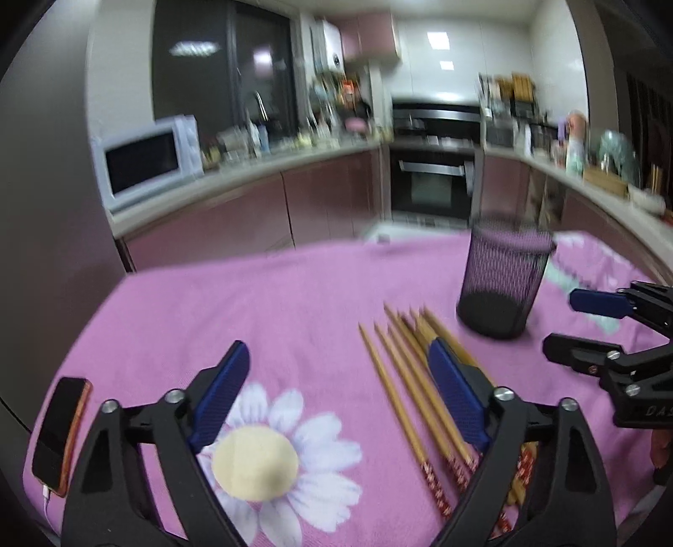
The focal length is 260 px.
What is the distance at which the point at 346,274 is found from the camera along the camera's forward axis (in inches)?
12.45

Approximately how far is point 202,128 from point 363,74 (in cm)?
188.1

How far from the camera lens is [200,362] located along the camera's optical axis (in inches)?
8.08

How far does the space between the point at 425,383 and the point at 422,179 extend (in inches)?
86.51

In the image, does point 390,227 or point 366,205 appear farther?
point 390,227

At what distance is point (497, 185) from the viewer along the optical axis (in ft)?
5.701

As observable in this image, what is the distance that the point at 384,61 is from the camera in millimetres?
1956

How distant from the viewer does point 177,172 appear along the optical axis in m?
0.732

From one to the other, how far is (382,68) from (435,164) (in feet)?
4.156

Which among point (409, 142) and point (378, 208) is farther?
point (378, 208)

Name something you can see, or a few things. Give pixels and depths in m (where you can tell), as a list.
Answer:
- built-in oven [433, 185]: 2.049 m
- kitchen bench [168, 320]: 0.255 m
- phone [64, 434]
- white daisy [269, 458]: 0.133 m
- white microwave [147, 160]: 0.623 m

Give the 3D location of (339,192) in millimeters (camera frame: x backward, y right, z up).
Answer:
(-1541, 9, 495)

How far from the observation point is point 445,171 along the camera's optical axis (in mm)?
1917

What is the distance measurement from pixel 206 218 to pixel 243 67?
146.2cm

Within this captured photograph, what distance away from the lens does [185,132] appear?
70.7cm

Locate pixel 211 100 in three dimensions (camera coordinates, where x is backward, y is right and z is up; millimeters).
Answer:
(-1177, -771, 1049)

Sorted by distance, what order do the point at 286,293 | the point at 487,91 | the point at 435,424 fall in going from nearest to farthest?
the point at 435,424, the point at 286,293, the point at 487,91

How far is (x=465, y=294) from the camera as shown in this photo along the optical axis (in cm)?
23.9
